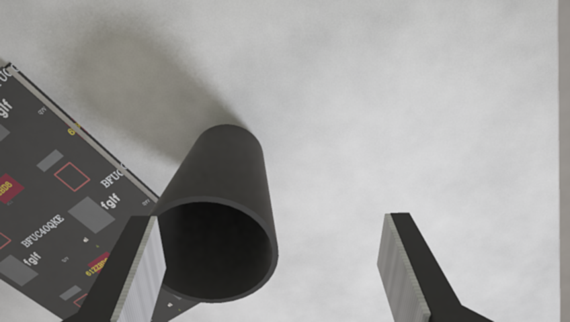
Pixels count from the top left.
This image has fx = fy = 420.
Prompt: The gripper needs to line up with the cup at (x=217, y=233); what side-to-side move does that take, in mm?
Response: 34 millimeters left

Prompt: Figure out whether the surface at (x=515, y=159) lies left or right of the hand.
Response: right

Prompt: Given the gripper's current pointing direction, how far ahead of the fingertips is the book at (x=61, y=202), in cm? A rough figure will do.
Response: approximately 15 centimeters

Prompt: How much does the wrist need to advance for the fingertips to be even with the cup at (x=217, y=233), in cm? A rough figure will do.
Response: approximately 11 centimeters

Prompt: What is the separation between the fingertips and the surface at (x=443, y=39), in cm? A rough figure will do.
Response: approximately 19 centimeters

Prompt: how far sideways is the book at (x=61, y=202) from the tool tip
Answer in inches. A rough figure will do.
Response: 6 inches left

